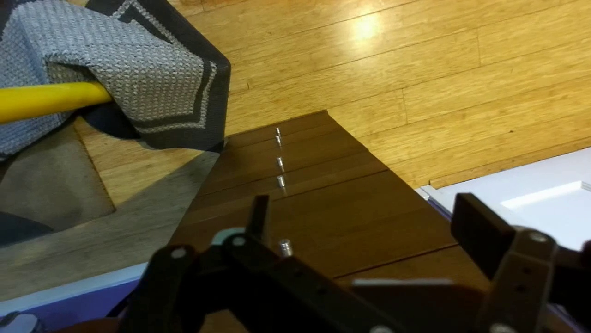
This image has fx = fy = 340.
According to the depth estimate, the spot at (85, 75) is 929 mm from the camera.
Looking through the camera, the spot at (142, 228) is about 1320 mm away.
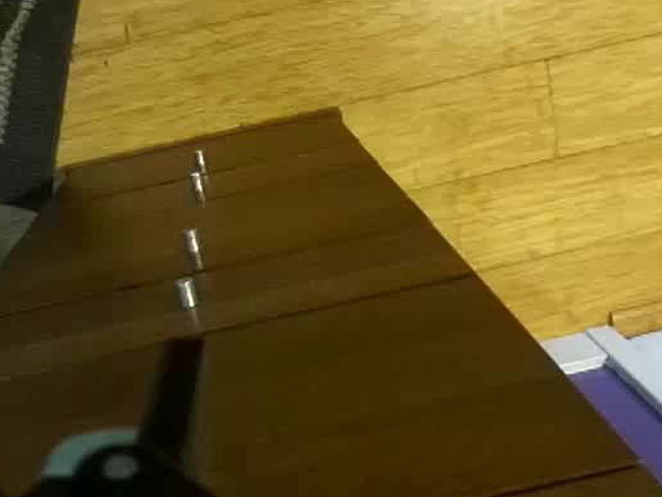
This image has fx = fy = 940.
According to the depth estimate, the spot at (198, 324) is 566 mm from the camera.
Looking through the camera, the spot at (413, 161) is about 1297 mm away.
